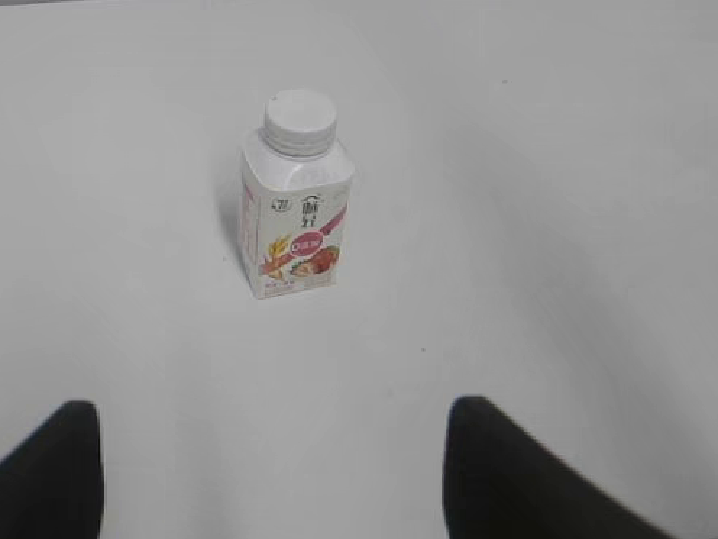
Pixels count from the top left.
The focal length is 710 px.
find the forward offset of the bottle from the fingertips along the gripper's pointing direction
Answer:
About 0.243 m.
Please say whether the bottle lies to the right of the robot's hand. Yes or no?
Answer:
Yes.
